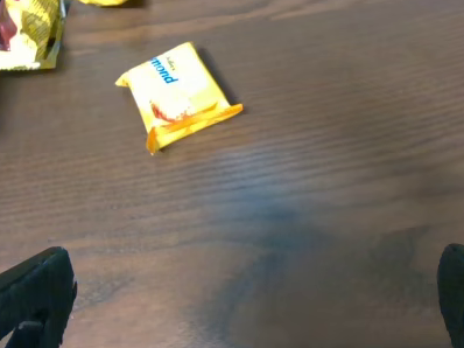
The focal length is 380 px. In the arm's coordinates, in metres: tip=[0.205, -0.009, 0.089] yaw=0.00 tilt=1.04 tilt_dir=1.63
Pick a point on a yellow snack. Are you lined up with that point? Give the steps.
Yellow snack: at (21, 46)
Spot straight below the gripper: (271, 334)
Offset right in the picture: about -0.166 m
Offset up in the picture: about 0.174 m
Picture right, in the arm's axes = (cos(yaw), sin(yaw)) = (cos(0.00), sin(0.00)) = (1.000, 0.000)
Picture up, in the arm's axes = (-sin(yaw), cos(yaw)) = (0.000, 1.000)
Move = offset right * picture right + offset up * picture up = -0.166 * (1.000, 0.000) + 0.174 * (0.000, 1.000) = (-0.166, 0.174) m
Target = tip + move = (0.205, -0.009) + (-0.166, 0.174) = (0.039, 0.165) m
Length of the move = sqrt((-0.166)^2 + 0.174^2) = 0.240 m
Lined up (within 0.02 m)? 0.240 >= 0.02, so no
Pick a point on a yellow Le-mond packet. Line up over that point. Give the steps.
Yellow Le-mond packet: at (178, 97)
Spot straight below the gripper: (271, 334)
Offset right in the picture: about -0.051 m
Offset up in the picture: about 0.125 m
Picture right, in the arm's axes = (cos(yaw), sin(yaw)) = (cos(0.00), sin(0.00)) = (1.000, 0.000)
Picture up, in the arm's axes = (-sin(yaw), cos(yaw)) = (0.000, 1.000)
Move = offset right * picture right + offset up * picture up = -0.051 * (1.000, 0.000) + 0.125 * (0.000, 1.000) = (-0.051, 0.125) m
Target = tip + move = (0.205, -0.009) + (-0.051, 0.125) = (0.154, 0.116) m
Length of the move = sqrt((-0.051)^2 + 0.125^2) = 0.135 m
Lined up before the move (within 0.02 m)? 0.135 >= 0.02, so no
